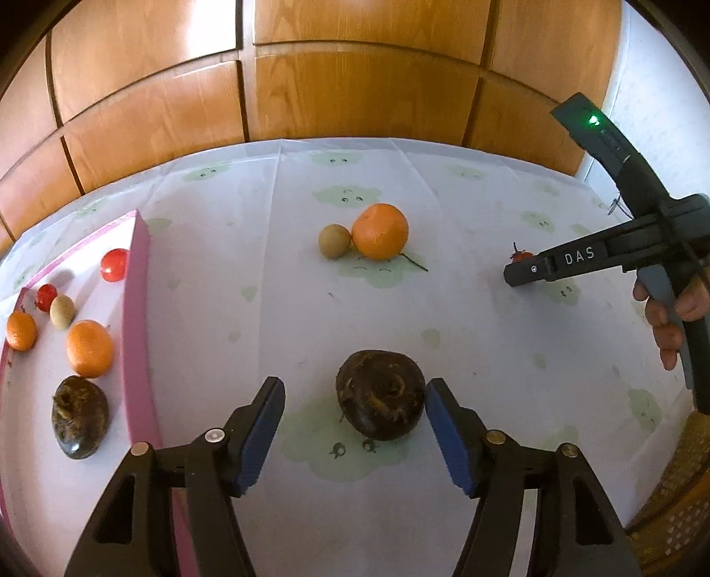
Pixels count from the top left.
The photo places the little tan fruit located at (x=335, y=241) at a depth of eighteen centimetres.
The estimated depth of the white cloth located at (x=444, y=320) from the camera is seventeen centimetres.
